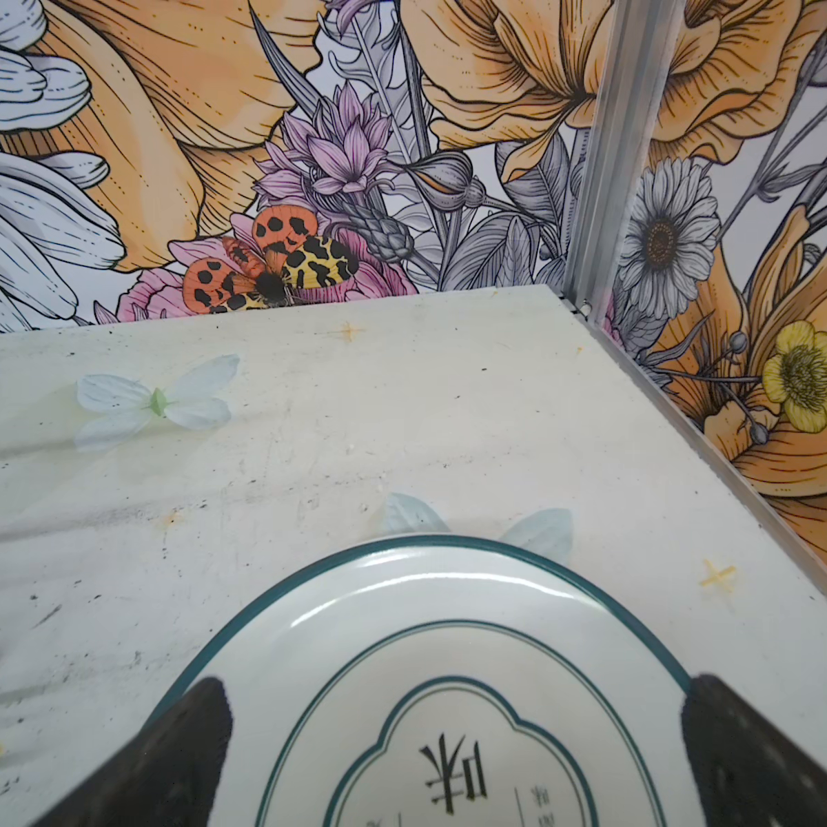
> How far in front of the tool tip does the white plate at column 449, row 687 sit along the gripper's axis, ignoring sideways offset? In cm, please.
4.5
> How big is the sideways gap from the hand to the white plate at column 449, row 687, and which way? In cm, please.
0.1 left
